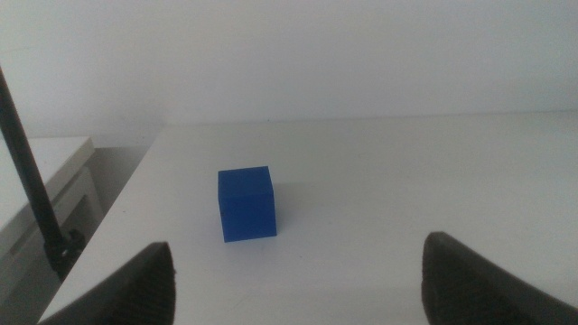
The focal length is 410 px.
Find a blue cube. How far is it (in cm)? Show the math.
Location: (247, 203)
Opposite edges: (243, 169), (250, 238)
Size in pixels = √((250 - 243)² + (238 - 169)²) = 69 px
True size ≈ 6.6 cm
Depth = focal length · true size / size in pixels = 410 · 6.6 / 69 = 39.2 cm
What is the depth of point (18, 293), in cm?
43.5
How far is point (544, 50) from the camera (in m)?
0.574
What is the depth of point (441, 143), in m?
0.546
